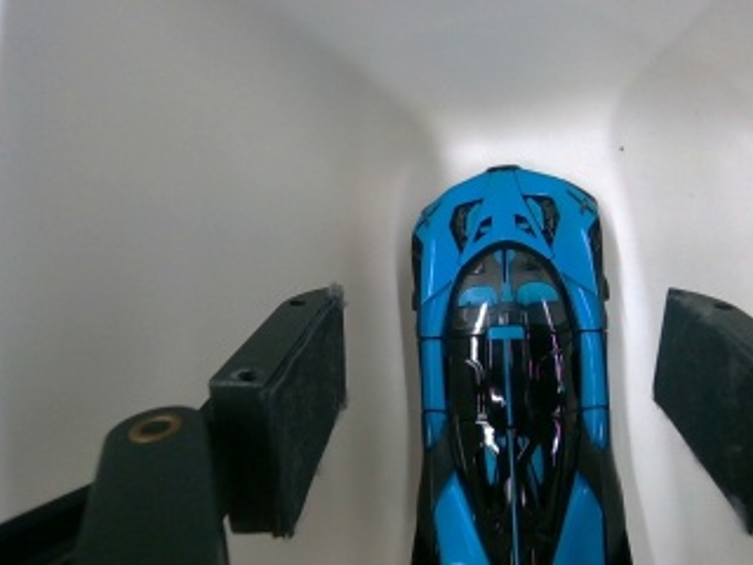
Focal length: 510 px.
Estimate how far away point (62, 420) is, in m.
0.222
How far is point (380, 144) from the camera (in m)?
0.220
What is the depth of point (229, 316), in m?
0.223
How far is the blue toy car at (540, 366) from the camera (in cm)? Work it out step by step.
Actual size ≈ 6.1 cm
Opposite edges: (422, 366), (605, 366)
Size in the image = 605 - 422 = 183 px
Depth = focal length * actual size / size in the image = 510 * 6.1 / 183 = 17.0 cm
